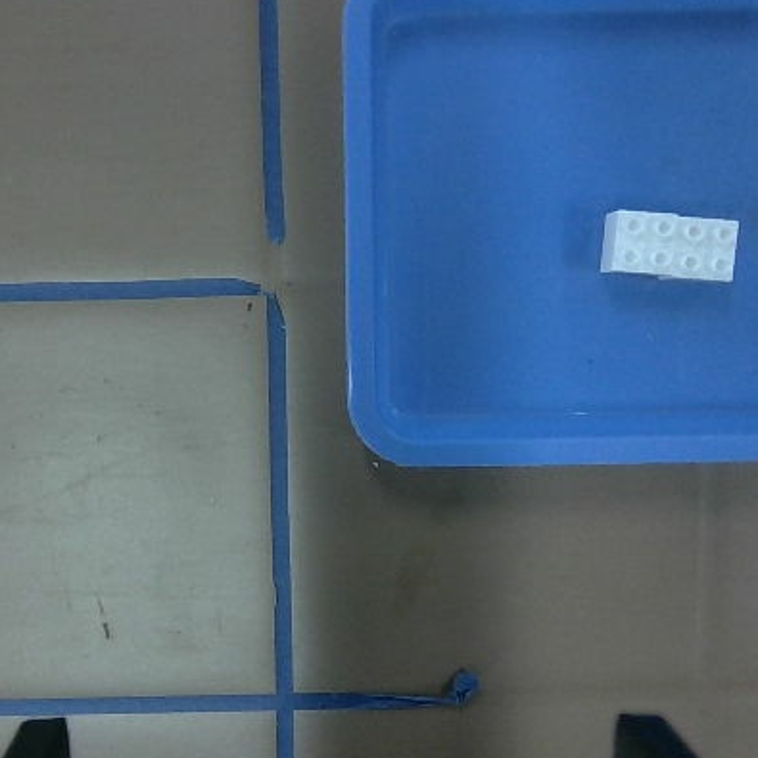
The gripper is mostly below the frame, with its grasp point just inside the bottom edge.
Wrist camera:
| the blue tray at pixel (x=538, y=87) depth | 481 mm |
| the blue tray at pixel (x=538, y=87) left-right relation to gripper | right |
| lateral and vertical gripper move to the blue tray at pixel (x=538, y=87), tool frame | right by 126 mm and up by 193 mm |
